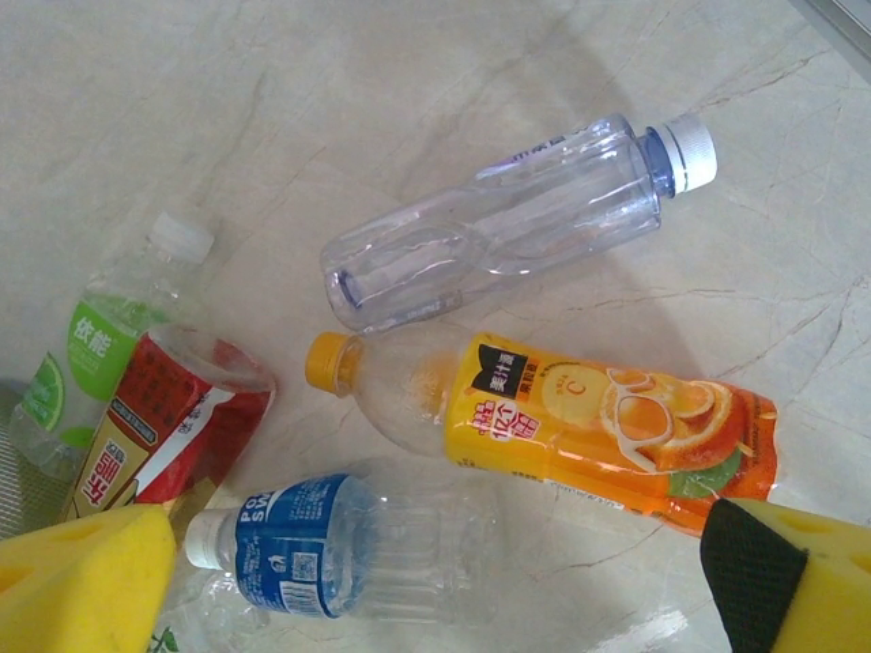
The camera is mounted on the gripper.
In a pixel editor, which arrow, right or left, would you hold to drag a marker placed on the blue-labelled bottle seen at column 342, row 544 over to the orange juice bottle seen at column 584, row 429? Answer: right
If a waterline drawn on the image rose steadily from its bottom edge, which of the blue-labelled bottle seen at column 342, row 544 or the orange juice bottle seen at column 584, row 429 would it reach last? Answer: the orange juice bottle
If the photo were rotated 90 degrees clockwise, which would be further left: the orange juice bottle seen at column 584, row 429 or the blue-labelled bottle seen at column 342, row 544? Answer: the blue-labelled bottle
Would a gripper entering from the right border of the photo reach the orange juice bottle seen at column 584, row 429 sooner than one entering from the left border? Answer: yes
